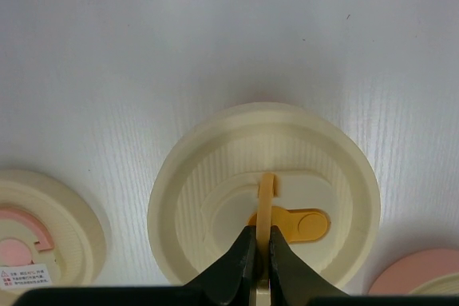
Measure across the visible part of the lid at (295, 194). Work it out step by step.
Physical size ≈ 10.8 cm
Edge pixels: (152, 191), (378, 196)
Apparent size = √((378 - 152)² + (196 - 191)²) = 226 px
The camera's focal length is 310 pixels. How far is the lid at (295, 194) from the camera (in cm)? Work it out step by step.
Distance = focal length × physical size / apparent size = 310 × 10.8 / 226 = 14.8 cm
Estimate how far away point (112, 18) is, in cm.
19.1
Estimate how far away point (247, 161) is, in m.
0.141
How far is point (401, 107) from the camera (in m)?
0.213
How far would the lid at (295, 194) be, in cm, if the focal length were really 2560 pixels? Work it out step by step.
Distance = focal length × physical size / apparent size = 2560 × 10.8 / 226 = 122.3 cm
